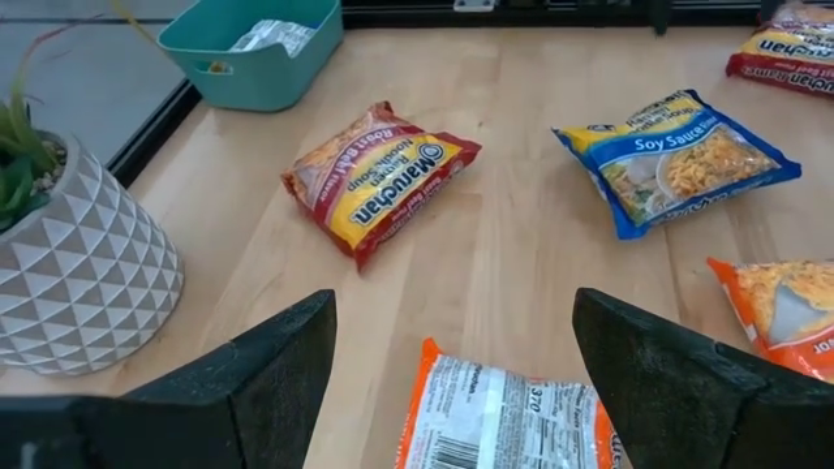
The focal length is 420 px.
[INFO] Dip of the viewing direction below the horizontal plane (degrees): 52
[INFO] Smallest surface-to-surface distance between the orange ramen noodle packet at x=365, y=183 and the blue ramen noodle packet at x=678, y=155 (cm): 6.0
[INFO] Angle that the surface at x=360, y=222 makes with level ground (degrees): 25
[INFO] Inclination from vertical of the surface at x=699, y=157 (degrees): 81
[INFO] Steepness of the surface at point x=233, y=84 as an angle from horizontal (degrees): 83
